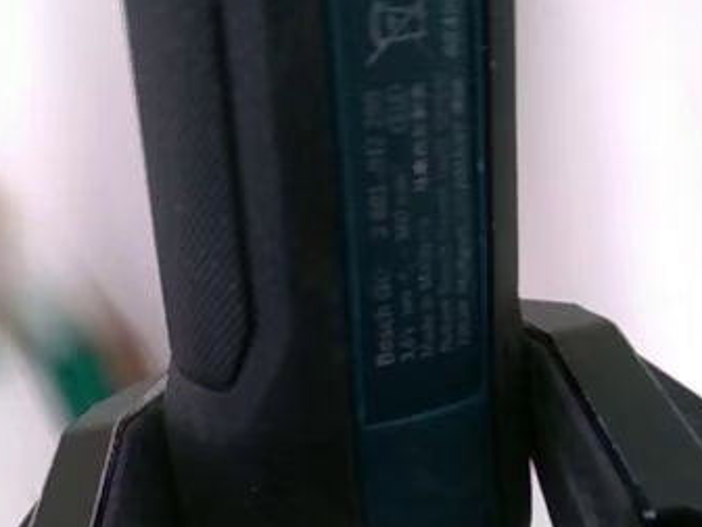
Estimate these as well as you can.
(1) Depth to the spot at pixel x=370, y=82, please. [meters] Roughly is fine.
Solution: 0.06 meters
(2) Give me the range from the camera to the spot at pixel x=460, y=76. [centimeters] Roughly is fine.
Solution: 6 centimeters
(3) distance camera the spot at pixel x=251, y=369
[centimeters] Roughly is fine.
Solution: 7 centimeters
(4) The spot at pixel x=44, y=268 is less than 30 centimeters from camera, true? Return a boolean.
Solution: true
